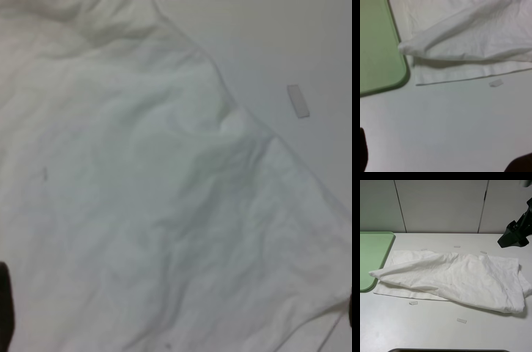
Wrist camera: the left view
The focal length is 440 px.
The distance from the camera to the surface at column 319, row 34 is forty centimetres.
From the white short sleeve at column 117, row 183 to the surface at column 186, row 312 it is eleven centimetres.
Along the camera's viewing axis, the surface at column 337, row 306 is thirty-four centimetres out.
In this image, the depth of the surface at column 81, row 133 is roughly thirty-five centimetres.
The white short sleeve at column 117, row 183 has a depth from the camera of thirty-three centimetres.
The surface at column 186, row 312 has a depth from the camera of thirty-two centimetres.
